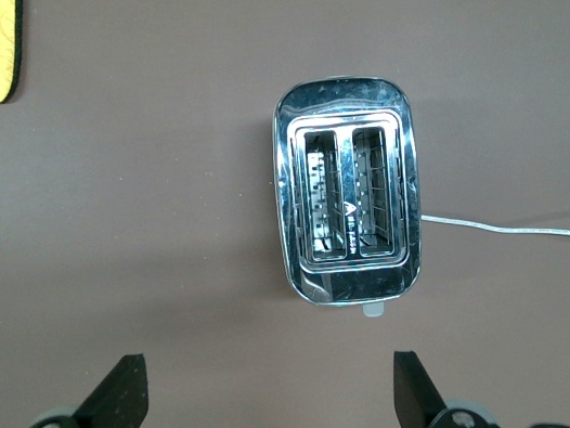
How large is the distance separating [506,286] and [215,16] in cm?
60.4

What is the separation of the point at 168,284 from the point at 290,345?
0.211 meters

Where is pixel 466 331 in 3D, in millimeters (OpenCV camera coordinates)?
(284, 183, 647)

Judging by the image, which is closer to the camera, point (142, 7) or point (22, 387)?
point (142, 7)

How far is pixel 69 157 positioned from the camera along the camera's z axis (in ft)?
2.092

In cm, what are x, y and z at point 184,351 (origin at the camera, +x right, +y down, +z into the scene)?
(-15.5, 21.4, 65.9)

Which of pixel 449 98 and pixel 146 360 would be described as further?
pixel 146 360

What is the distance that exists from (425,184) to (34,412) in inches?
27.76

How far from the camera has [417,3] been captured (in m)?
0.608

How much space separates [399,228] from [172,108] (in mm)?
381

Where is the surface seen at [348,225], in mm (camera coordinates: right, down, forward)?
(70, 13, 458)

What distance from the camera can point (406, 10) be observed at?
609mm

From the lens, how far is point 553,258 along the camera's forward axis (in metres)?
0.634

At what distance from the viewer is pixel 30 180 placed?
0.641m

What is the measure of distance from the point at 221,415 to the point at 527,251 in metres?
0.542

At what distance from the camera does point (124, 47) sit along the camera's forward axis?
0.623 metres

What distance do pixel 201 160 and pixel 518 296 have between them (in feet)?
1.747

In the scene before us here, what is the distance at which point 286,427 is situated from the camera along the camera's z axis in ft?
2.186

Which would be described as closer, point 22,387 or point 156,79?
point 156,79

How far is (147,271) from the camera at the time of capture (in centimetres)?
64.9

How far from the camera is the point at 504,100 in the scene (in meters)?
0.616
